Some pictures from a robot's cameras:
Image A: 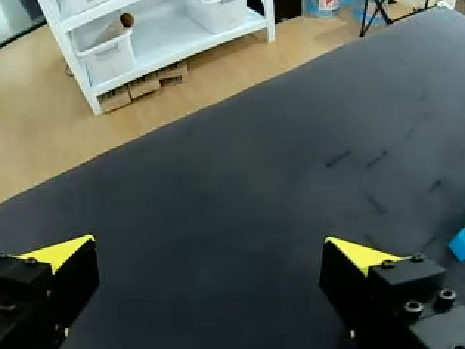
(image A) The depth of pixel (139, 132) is 143.2 centimetres.
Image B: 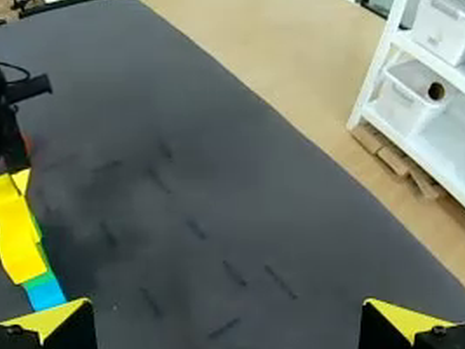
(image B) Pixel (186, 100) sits 53.6 centimetres from the camera.
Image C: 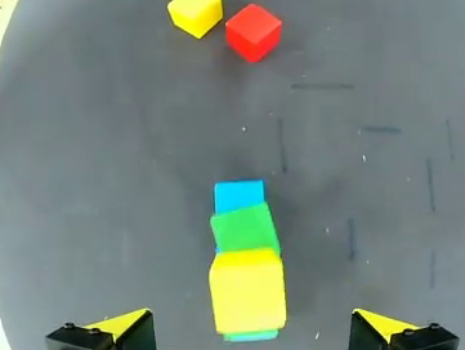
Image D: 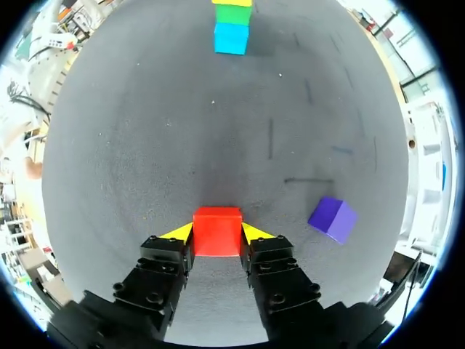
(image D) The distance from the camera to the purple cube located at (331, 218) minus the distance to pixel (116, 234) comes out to -2.9 centimetres.
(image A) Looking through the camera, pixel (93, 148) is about 139.9 centimetres away.
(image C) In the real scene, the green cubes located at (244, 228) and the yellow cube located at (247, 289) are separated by 3.8 centimetres, point to point.
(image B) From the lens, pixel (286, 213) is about 41.5 centimetres away.
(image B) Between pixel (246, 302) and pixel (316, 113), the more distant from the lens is pixel (316, 113).
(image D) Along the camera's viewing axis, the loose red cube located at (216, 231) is 9.1 centimetres out.
